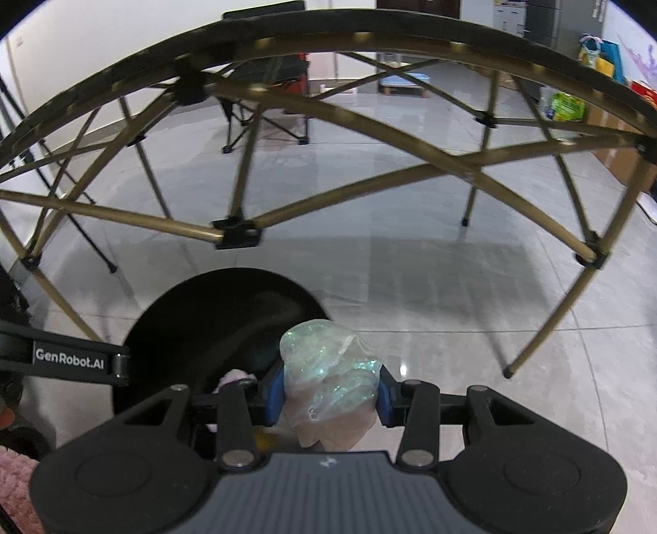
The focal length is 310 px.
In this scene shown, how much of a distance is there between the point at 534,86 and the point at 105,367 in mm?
3085

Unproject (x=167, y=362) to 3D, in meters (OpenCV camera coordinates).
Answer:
(-0.189, 0.075, 0.315)

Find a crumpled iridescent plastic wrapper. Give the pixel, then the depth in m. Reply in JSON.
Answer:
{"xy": [329, 370], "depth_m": 0.120}

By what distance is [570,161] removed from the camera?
1.072 m

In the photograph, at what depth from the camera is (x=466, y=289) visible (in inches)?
24.24

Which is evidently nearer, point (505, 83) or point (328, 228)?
point (328, 228)

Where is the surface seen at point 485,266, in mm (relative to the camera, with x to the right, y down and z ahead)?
(367, -73, 654)

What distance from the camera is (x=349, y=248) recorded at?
0.703m

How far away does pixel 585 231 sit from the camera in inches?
10.40

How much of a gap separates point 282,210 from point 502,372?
1.593 ft

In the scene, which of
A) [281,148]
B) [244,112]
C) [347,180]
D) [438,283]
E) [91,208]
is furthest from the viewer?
[244,112]

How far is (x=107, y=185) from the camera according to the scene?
106.4cm

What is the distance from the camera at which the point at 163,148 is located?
1.219 m

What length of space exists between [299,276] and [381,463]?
2.010 feet

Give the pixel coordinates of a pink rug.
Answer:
[17,489]

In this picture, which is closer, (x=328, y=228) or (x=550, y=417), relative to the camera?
(x=550, y=417)

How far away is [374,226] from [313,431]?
2.229ft

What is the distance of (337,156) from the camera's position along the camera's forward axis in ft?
3.227

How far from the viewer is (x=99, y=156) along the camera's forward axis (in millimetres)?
204
